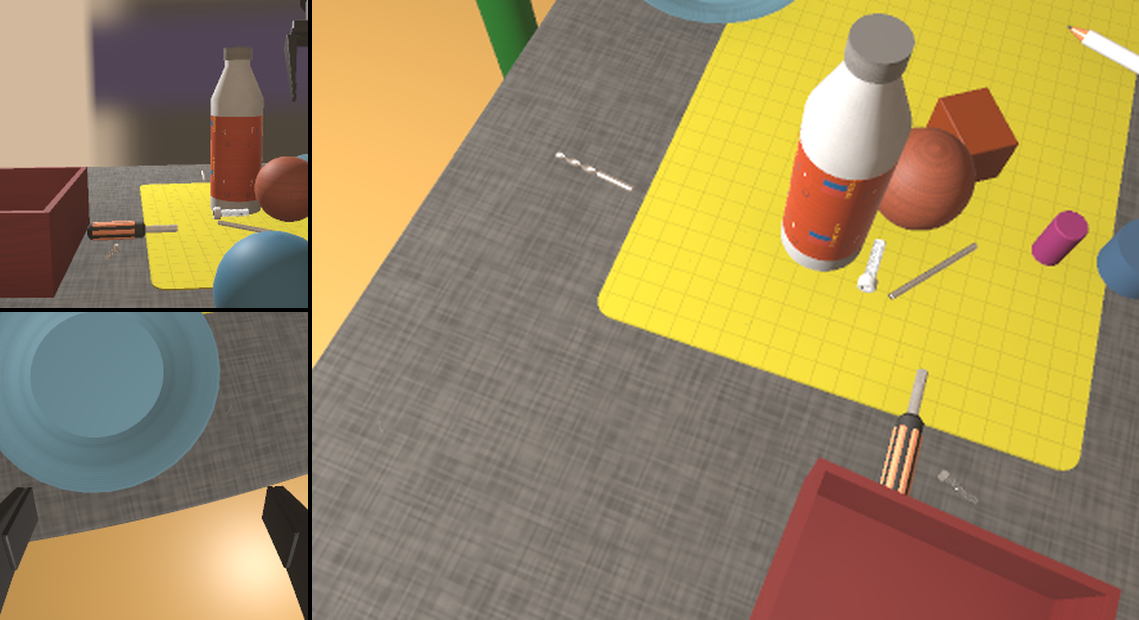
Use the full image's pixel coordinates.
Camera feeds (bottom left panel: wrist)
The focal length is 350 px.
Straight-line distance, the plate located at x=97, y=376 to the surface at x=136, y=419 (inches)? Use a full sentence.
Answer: Measured point to point, the plate located at x=97, y=376 and the surface at x=136, y=419 are 1.6in apart.
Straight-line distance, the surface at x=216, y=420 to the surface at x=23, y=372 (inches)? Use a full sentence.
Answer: Measured point to point, the surface at x=216, y=420 and the surface at x=23, y=372 are 5.5in apart.
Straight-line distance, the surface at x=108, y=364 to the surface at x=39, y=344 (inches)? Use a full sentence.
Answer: Measured point to point, the surface at x=108, y=364 and the surface at x=39, y=344 are 2.1in apart.
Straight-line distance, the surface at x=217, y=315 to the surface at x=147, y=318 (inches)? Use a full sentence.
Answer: Measured point to point, the surface at x=217, y=315 and the surface at x=147, y=318 are 2.2in apart.
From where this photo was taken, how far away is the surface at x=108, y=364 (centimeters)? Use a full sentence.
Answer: Seen from the camera, the surface at x=108, y=364 lies at a depth of 23.2cm.
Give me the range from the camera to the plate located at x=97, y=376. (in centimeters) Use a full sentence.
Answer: The plate located at x=97, y=376 has a depth from the camera of 23.1cm.
